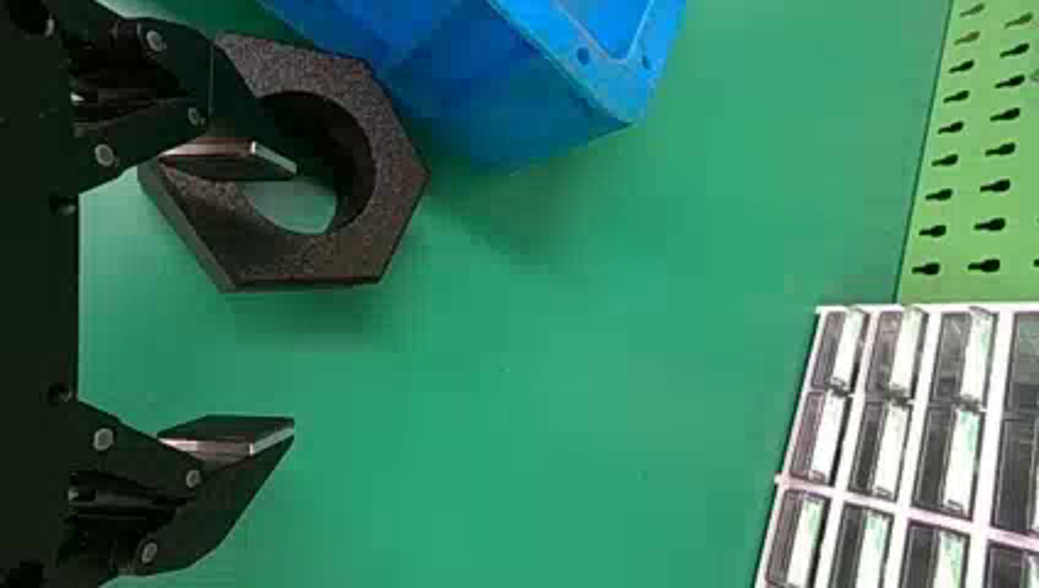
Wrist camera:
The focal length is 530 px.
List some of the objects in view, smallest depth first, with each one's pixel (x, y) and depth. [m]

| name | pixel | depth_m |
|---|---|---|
| black hexagonal nut | [363, 145] | 0.204 |
| blue plastic bin | [508, 84] | 0.204 |
| green perforated metal panel | [974, 226] | 0.567 |

